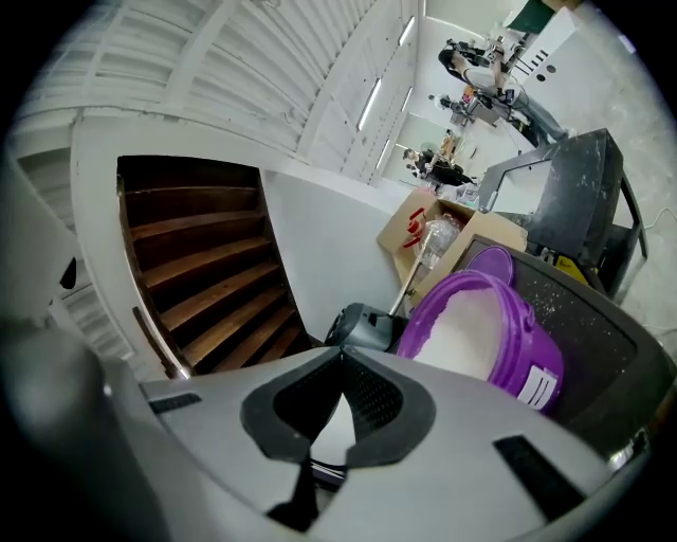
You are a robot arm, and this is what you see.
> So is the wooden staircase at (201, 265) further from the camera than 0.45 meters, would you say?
yes
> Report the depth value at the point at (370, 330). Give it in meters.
1.149 meters
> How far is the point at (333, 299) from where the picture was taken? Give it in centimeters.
172.6 centimeters
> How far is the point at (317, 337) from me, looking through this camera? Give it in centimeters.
197.6 centimeters
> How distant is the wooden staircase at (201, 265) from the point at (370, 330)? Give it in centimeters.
130.6 centimeters
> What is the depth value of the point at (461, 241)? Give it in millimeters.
585 millimeters
